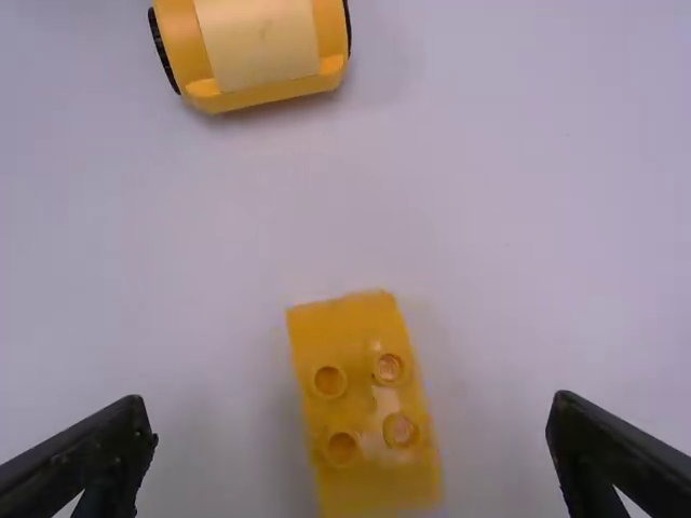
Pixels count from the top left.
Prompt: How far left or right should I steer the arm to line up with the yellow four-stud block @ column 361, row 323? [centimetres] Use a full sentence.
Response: Relative to the jaws, the side-to-side position of the yellow four-stud block @ column 361, row 323 is 0.3 cm right.

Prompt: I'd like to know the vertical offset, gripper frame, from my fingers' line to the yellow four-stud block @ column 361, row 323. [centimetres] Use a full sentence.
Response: The up/down move of the end effector in its own frame that lines it up with the yellow four-stud block @ column 361, row 323 is 1.0 cm up.

